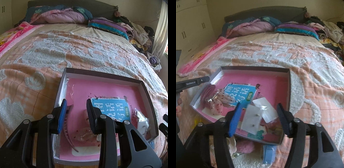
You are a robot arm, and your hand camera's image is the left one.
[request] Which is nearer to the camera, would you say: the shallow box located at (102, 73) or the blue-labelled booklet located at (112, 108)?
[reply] the blue-labelled booklet
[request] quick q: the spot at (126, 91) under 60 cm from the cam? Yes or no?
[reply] yes
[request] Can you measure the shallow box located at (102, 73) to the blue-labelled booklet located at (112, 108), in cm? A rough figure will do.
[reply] 11 cm
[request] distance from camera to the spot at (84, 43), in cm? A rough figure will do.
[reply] 42 cm
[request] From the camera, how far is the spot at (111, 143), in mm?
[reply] 44 mm
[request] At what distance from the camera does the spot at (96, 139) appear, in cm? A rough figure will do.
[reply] 12 cm
